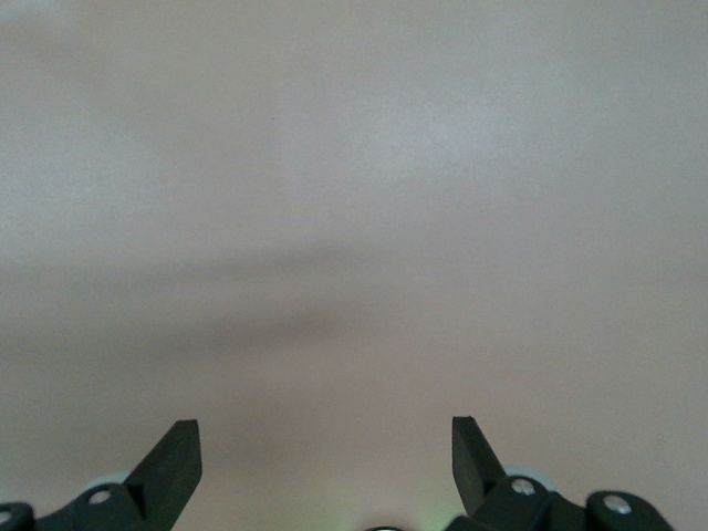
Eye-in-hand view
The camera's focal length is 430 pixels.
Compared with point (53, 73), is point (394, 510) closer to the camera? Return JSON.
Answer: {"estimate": false}
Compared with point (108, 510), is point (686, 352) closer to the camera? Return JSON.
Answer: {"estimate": false}
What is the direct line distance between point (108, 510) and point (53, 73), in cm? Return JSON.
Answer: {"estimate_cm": 70.6}
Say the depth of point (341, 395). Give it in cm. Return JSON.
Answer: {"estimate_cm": 67.2}
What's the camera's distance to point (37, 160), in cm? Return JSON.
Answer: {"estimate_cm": 62.3}
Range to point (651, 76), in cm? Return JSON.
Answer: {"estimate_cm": 57.3}
